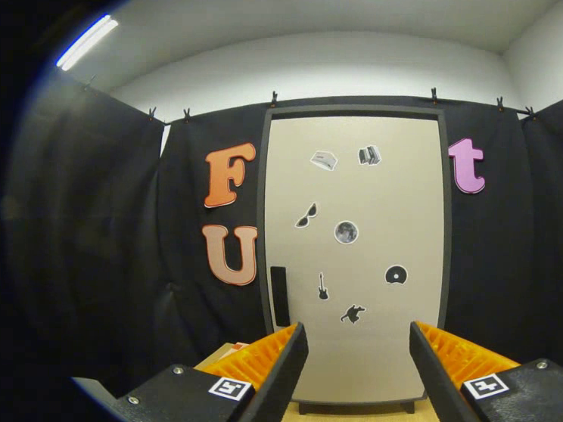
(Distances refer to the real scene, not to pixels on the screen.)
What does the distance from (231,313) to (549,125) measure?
1887 millimetres

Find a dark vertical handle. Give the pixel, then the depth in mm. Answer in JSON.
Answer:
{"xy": [279, 297], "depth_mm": 455}

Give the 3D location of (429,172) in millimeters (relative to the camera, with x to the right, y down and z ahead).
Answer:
(270, -87, 398)

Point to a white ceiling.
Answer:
(352,8)

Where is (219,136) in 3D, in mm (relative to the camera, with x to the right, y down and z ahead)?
(-337, -421, 1184)

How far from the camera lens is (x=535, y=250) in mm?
687

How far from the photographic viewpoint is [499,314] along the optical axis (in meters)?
0.712

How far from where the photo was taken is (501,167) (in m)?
0.774

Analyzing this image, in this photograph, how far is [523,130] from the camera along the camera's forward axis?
740 mm

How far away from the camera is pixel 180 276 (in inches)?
46.66

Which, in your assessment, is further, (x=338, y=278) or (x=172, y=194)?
(x=172, y=194)

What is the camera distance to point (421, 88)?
3.505 feet

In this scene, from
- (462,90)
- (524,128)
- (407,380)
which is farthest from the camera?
(462,90)

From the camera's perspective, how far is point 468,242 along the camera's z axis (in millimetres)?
814

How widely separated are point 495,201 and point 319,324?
3.181ft

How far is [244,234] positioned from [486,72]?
71.71 inches

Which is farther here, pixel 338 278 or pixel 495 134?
pixel 495 134

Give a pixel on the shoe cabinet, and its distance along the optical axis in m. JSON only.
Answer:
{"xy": [352, 259], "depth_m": 0.430}

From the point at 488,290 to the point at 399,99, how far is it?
1.118 m

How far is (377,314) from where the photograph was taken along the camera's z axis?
16.16 inches
